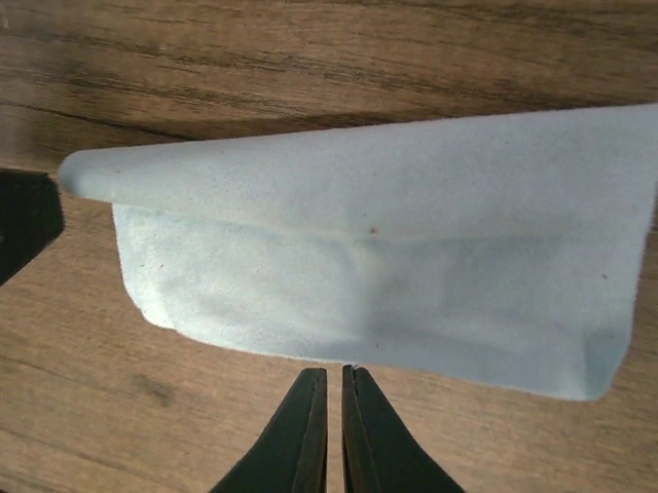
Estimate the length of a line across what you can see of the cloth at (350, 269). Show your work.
True size ≈ 14.0 cm
Opposite edges: (126, 285), (643, 250)
Size in the image = √((643 - 126)² + (285 - 250)²) = 518 px
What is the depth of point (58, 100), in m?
0.11
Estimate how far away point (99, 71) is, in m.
0.11
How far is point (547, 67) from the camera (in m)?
0.08
